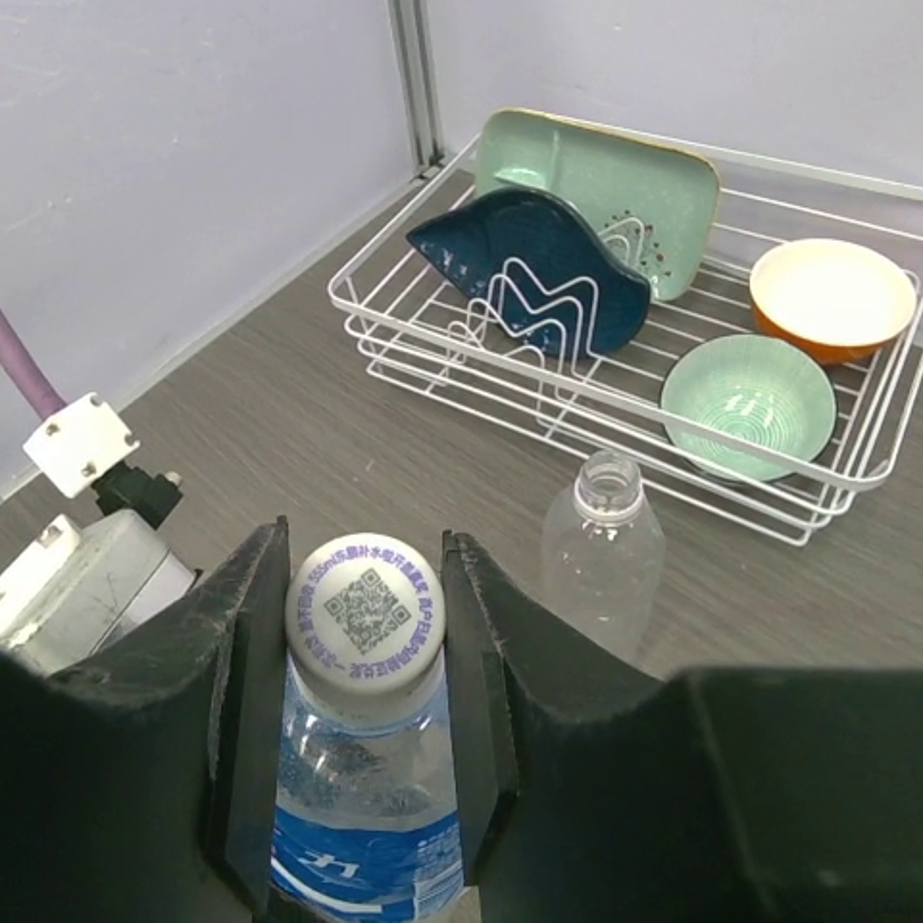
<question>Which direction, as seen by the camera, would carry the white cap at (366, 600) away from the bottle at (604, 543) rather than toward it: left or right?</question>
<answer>left</answer>
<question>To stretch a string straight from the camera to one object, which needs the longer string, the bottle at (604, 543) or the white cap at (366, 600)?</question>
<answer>the bottle</answer>
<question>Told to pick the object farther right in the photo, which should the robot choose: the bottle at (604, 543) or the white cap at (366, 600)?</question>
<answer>the bottle</answer>
